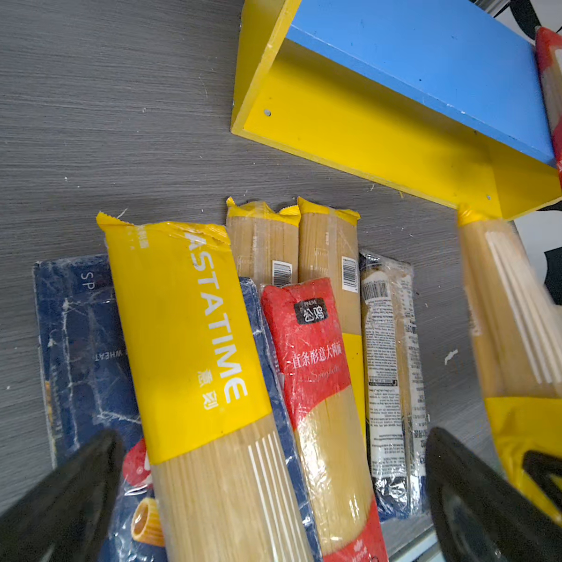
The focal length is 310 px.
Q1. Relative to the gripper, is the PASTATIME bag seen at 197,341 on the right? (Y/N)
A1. N

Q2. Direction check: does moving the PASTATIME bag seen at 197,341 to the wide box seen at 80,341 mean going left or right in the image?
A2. left

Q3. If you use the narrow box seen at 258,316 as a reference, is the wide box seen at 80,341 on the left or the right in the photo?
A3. left

